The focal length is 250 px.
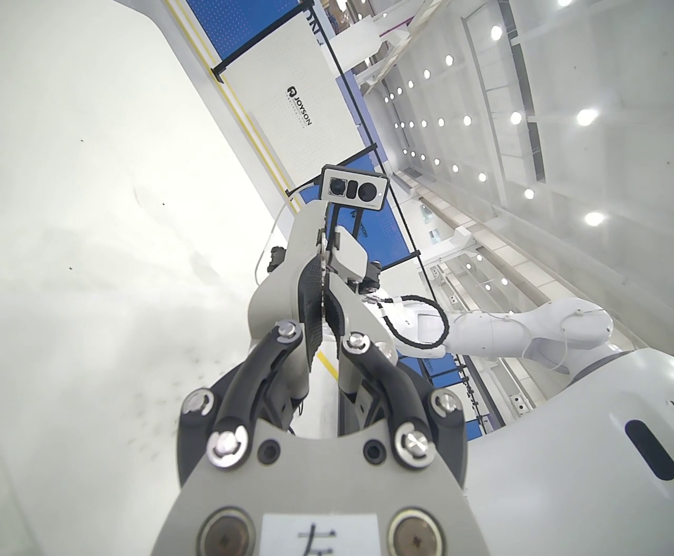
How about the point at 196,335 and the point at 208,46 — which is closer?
the point at 196,335

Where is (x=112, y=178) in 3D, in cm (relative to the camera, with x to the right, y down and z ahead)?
(-22.4, -10.3, 24.9)

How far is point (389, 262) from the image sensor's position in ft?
11.661

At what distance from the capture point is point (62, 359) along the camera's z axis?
0.161 meters

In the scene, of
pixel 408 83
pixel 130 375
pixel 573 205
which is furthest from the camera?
pixel 408 83

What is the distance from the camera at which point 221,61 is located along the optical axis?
2.364 metres

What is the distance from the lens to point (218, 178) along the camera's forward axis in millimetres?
452

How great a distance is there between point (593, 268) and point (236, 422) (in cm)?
919.7

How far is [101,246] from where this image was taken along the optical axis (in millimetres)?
215

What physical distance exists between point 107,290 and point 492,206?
32.172 ft

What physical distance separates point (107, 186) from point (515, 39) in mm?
9986

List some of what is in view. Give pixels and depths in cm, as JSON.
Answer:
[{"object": "tabletop", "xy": [79, 210], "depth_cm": 20.7}]

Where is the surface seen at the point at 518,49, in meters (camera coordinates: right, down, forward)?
(5.118, -6.120, 6.073)

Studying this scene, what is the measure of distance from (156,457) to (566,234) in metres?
9.695

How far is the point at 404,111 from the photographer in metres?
8.765

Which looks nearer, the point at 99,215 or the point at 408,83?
the point at 99,215

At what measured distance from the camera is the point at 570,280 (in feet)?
22.417

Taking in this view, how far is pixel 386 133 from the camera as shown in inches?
361.12
